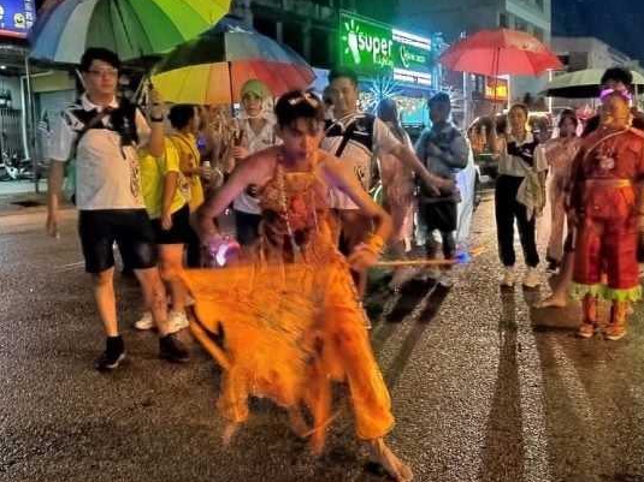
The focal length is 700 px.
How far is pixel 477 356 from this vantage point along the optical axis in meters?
4.76

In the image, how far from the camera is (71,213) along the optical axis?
46.1ft

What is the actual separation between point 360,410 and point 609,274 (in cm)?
282

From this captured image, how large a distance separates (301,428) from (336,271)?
99 cm

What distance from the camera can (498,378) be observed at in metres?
4.35

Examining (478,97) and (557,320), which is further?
(478,97)

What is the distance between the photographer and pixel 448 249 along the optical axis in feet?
22.8

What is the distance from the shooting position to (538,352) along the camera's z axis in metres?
4.82

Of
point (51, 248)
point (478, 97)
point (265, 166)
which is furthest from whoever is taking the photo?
point (478, 97)

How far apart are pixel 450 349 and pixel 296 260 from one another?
209cm

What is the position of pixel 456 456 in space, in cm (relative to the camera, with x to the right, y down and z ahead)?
(64, 102, 333)

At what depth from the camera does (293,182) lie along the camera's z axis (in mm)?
3260

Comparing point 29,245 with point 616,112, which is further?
point 29,245

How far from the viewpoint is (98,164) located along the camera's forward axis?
439 centimetres

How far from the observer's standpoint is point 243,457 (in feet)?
11.0

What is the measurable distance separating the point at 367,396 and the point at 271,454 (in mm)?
706

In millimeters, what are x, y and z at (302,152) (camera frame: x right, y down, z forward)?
(-88, -414, 3235)

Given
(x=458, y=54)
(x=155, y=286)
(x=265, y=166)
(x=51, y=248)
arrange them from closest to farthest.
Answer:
(x=265, y=166) → (x=155, y=286) → (x=458, y=54) → (x=51, y=248)

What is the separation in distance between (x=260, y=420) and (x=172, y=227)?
2097mm

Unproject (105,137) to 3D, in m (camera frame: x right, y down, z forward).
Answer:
(-1.35, -0.65, 4.39)

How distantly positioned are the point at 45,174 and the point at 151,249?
64.5ft

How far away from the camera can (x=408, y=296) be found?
21.4 ft
